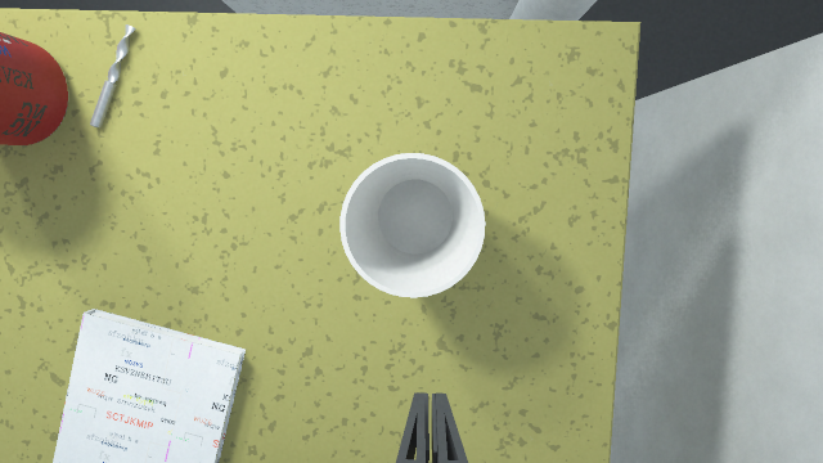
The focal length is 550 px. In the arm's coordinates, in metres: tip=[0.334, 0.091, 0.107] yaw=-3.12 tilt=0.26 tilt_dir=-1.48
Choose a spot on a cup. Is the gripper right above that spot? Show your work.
Cup: at (412, 225)
Where the gripper would land: (429, 277)
Error right in the image ≈ -0.013 m
Error up in the image ≈ 0.027 m
Image right, in the arm's axes = (cos(yaw), sin(yaw)) = (cos(-3.12), sin(-3.12)) = (-1.000, -0.022)
Image up, in the arm's axes = (-sin(yaw), cos(yaw)) = (0.022, -1.000)
Move = error right · image right + error up · image up = -0.013 · (-1.000, -0.022) + 0.027 · (0.022, -1.000) = (0.014, -0.027) m
Target = tip + move = (0.334, 0.091) + (0.014, -0.027) = (0.348, 0.064) m
Length of the move = √(0.014² + (-0.027)²) = 0.030 m
Lined up (within 0.02 m)? 0.030 ≥ 0.02, so no
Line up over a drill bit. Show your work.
Drill bit: at (111, 80)
Where the gripper would land: (429, 277)
Error right in the image ≈ -0.226 m
Error up in the image ≈ 0.126 m
Image right, in the arm's axes = (cos(yaw), sin(yaw)) = (cos(-3.12), sin(-3.12)) = (-1.000, -0.022)
Image up, in the arm's axes = (-sin(yaw), cos(yaw)) = (0.022, -1.000)
Move = error right · image right + error up · image up = -0.226 · (-1.000, -0.022) + 0.126 · (0.022, -1.000) = (0.229, -0.121) m
Target = tip + move = (0.334, 0.091) + (0.229, -0.121) = (0.563, -0.030) m
Length of the move = √(0.229² + (-0.121)²) = 0.259 m
Lined up to begin with (within 0.02 m)? 0.259 ≥ 0.02, so no
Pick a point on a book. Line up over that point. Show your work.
Book: at (145, 394)
Where the gripper would land: (429, 277)
Error right in the image ≈ -0.204 m
Error up in the image ≈ -0.099 m
Image right, in the arm's axes = (cos(yaw), sin(yaw)) = (cos(-3.12), sin(-3.12)) = (-1.000, -0.022)
Image up, in the arm's axes = (-sin(yaw), cos(yaw)) = (0.022, -1.000)
Move = error right · image right + error up · image up = -0.204 · (-1.000, -0.022) + (-0.099) · (0.022, -1.000) = (0.202, 0.103) m
Target = tip + move = (0.334, 0.091) + (0.202, 0.103) = (0.536, 0.194) m
Length of the move = √(0.202² + 0.103²) = 0.227 m
Lined up to begin with (within 0.02 m)? 0.227 ≥ 0.02, so no
